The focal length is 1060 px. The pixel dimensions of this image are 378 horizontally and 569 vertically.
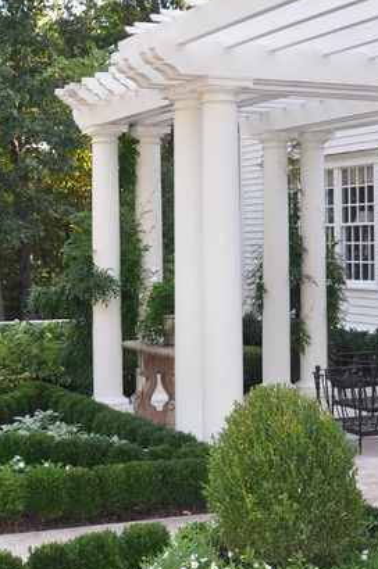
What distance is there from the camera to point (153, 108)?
10369 mm

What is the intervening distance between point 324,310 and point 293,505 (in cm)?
979

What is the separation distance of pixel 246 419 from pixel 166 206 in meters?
14.3

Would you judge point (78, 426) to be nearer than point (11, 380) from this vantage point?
Yes

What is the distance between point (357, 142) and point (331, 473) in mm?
13283

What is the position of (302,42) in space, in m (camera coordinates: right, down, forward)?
(0.93, -1.99, 8.81)

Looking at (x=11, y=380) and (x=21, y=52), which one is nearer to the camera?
(x=11, y=380)

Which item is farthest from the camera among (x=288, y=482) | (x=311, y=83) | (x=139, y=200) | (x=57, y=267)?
(x=57, y=267)

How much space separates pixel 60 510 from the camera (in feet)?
24.7

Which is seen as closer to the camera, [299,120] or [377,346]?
[299,120]

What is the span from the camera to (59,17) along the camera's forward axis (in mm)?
25070

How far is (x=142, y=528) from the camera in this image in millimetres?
6092

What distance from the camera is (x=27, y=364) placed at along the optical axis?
13.5 metres

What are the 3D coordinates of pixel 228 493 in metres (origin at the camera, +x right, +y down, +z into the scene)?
(0.14, 0.73, 3.72)

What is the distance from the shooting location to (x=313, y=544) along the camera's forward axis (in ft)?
12.0

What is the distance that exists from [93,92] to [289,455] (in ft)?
26.1

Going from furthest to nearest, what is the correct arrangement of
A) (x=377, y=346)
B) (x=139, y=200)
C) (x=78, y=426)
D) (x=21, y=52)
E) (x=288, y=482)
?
(x=21, y=52) > (x=377, y=346) > (x=139, y=200) > (x=78, y=426) > (x=288, y=482)

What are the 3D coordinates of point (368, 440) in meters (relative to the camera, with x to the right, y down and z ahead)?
(1.83, 1.60, 11.05)

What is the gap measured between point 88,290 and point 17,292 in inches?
701

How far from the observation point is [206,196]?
859cm

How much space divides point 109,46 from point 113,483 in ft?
59.2

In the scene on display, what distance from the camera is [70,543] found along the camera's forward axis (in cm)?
586

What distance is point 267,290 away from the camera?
40.6 ft
